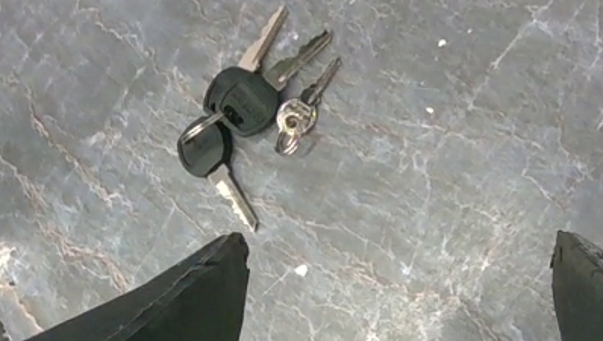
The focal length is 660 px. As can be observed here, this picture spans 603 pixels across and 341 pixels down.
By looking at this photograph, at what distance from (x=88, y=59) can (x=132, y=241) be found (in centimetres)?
9.9

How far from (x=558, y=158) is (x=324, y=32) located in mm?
107

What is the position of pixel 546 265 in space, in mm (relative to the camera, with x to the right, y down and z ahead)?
(76, 30, 195)

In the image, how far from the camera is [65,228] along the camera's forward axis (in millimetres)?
307

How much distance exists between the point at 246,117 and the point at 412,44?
7.1 centimetres

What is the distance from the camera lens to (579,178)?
7.72 inches

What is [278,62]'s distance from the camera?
27.1cm

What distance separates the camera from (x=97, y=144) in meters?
0.311

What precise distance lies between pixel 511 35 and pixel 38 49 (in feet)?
0.794

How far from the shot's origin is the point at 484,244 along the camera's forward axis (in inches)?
8.13

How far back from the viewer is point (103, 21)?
0.333 metres

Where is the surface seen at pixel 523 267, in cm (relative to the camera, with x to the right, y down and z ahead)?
(7.0, 3.1, 19.8)

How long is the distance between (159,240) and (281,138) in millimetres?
67

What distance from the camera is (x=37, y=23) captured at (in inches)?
14.12

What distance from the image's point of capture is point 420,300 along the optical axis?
213 millimetres

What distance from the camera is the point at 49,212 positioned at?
1.032 ft

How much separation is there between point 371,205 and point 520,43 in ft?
0.252

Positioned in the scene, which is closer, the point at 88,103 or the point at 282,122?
the point at 282,122

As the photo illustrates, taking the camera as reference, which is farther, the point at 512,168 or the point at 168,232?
the point at 168,232

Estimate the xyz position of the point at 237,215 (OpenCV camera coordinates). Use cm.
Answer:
(-2.4, 1.8, 26.1)

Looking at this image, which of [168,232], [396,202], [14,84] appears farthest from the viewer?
[14,84]

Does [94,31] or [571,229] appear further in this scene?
[94,31]

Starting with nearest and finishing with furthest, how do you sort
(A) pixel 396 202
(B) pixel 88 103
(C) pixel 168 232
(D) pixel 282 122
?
(A) pixel 396 202 → (D) pixel 282 122 → (C) pixel 168 232 → (B) pixel 88 103
